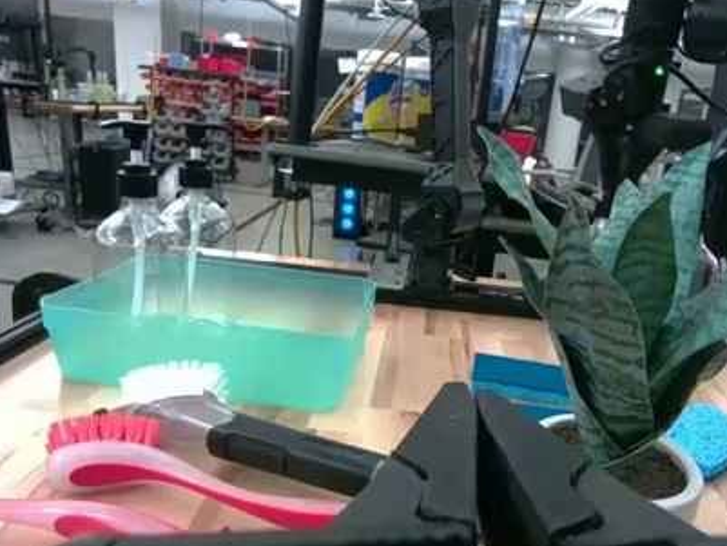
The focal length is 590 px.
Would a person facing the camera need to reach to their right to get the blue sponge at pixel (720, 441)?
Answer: No.
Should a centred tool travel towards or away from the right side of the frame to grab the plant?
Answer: Towards.
